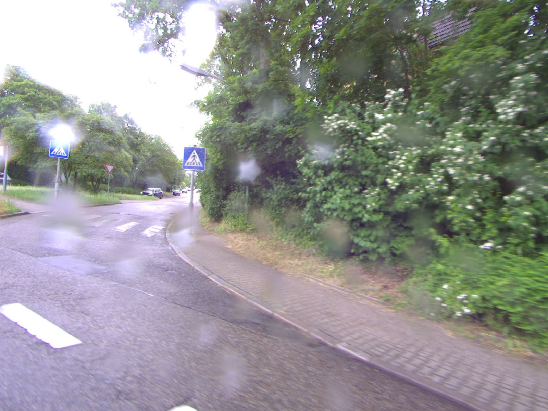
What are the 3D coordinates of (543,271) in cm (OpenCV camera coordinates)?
(351, 82, 415)

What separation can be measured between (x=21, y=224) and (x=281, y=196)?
8120mm

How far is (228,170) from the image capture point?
46.0ft

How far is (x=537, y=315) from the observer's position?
402cm

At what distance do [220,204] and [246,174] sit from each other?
286 centimetres

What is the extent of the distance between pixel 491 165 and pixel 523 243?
1.21 m

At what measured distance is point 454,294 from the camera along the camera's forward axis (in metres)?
4.72

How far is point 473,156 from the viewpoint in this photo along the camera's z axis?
14.9 ft

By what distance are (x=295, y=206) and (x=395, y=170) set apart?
14.4 ft

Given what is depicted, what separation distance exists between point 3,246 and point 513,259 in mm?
9241

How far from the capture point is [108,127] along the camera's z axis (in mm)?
22511

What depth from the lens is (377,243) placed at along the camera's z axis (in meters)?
6.57

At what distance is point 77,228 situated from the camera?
11.7 metres

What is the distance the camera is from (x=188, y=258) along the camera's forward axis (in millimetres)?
8379

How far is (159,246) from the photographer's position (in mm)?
9869

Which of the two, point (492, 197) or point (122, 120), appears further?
point (122, 120)

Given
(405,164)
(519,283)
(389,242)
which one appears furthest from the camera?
(389,242)

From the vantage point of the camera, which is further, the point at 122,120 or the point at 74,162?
the point at 122,120

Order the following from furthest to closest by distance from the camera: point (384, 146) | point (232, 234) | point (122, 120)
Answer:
point (122, 120)
point (232, 234)
point (384, 146)

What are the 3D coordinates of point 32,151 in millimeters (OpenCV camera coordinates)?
(-15269, -3288, 22618)

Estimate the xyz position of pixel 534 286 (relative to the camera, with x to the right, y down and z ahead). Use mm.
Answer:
(3298, 990, 4044)

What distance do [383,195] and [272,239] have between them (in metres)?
4.88

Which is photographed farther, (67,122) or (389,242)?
(67,122)
